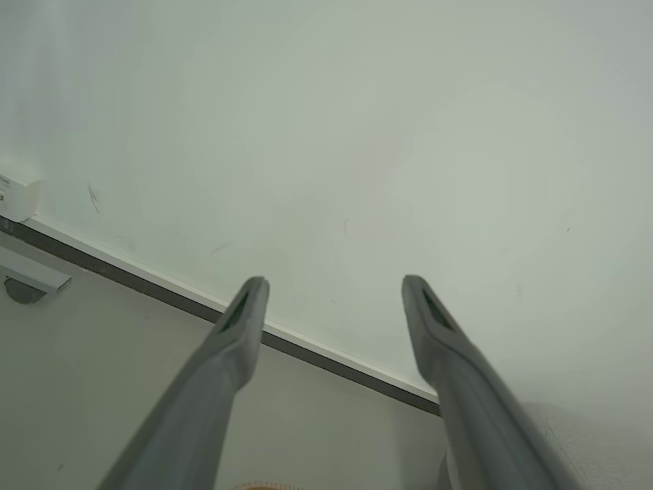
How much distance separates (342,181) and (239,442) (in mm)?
521

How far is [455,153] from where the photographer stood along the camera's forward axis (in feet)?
2.010

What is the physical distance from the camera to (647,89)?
55.4 centimetres

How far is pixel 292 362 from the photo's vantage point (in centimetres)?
81.5

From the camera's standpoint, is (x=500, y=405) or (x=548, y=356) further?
(x=548, y=356)

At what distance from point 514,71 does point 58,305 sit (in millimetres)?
930

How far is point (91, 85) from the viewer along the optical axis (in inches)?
22.54

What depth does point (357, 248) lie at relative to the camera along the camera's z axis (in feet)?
2.301

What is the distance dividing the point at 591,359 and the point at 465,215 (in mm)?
567

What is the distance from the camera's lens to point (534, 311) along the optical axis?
0.760 m

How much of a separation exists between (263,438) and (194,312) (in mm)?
324

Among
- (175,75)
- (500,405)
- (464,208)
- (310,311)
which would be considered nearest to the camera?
(500,405)

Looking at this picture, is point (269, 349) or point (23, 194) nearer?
point (23, 194)

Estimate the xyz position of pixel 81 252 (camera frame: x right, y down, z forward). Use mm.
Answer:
(-525, 15, 700)

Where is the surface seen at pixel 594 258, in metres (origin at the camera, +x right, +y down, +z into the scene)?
(0.582, 0.030, 0.698)

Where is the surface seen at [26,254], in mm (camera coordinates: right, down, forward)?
(-605, 18, 648)

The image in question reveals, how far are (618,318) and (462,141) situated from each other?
0.607 meters

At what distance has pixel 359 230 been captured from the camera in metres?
0.682

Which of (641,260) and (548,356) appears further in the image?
(548,356)

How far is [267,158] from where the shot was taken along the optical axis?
2.043 ft

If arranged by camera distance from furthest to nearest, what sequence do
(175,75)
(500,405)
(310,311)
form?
(310,311) → (175,75) → (500,405)

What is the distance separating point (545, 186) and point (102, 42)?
32.67 inches

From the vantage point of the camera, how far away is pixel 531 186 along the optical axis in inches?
24.99
